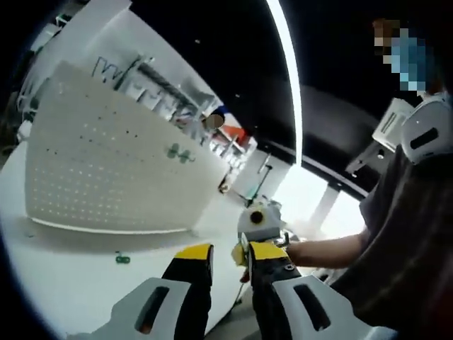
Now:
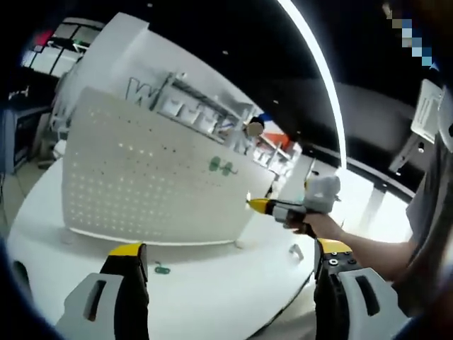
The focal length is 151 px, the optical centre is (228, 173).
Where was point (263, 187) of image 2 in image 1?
[217, 177]
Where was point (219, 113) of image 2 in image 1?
[179, 101]
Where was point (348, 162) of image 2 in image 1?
[303, 160]
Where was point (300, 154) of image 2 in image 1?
[255, 149]
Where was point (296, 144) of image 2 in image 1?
[251, 139]
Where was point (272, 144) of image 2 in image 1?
[228, 137]
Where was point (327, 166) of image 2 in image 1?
[281, 162]
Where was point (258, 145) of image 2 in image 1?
[214, 137]
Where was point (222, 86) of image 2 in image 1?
[187, 75]
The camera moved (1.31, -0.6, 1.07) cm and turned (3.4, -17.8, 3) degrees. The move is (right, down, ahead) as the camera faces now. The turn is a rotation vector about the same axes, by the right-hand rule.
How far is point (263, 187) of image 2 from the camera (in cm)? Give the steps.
Same point in image 1: (217, 177)
Lens distortion: small
With the camera's turn undone = (217, 177) rotated by (-3.4, 17.8, -3) degrees = (265, 186)
Parallax in x = 265 − 263 = 2 px, too small to triangulate
Depth ≈ 62.7 cm
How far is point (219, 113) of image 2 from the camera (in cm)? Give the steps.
Same point in image 1: (179, 101)
Lens distortion: too large to triangulate
Depth ≈ 307.9 cm
